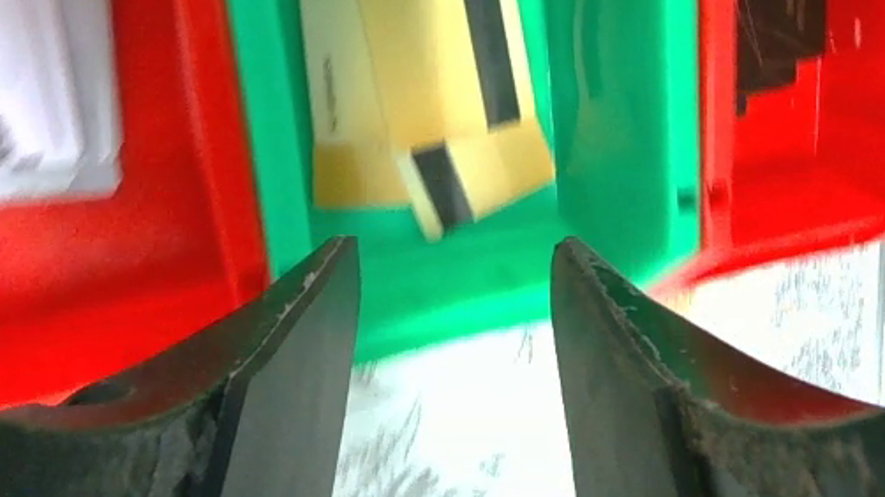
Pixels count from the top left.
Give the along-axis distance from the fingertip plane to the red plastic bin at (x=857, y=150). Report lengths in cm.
About 11.4 cm, forward only.
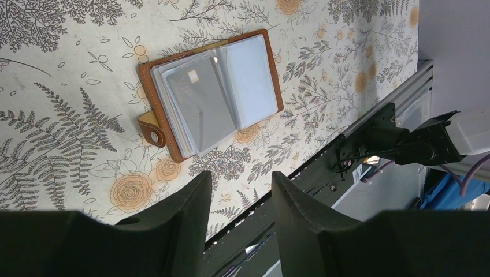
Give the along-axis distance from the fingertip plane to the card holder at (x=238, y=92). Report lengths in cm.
About 13.9 cm, forward only.
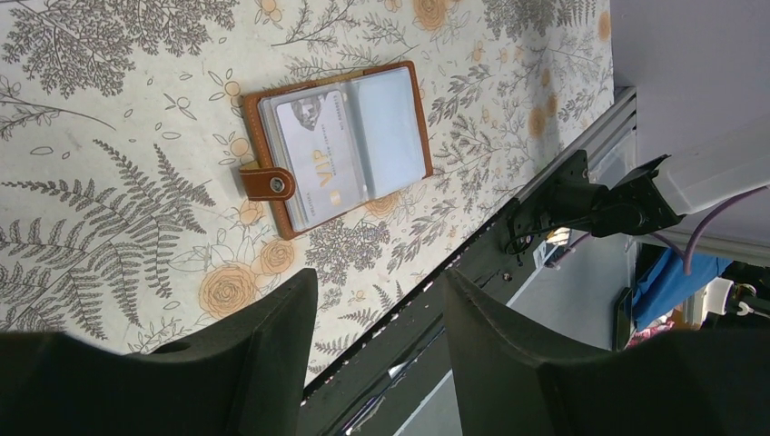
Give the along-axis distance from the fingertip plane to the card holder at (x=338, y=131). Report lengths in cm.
About 15.5 cm, forward only.
